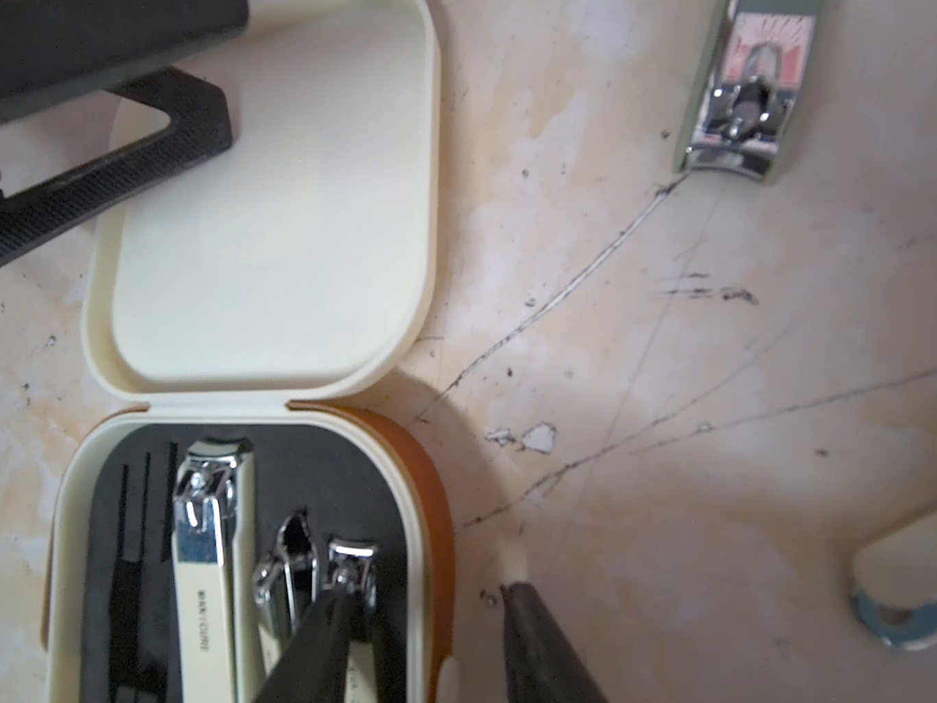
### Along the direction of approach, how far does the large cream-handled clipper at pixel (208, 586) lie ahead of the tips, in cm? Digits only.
1.4

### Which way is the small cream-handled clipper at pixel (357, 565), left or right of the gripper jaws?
left

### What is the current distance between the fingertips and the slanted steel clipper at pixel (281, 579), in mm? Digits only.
33

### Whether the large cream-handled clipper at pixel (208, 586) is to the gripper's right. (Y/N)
N

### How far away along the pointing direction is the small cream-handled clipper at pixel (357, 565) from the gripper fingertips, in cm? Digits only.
1.1

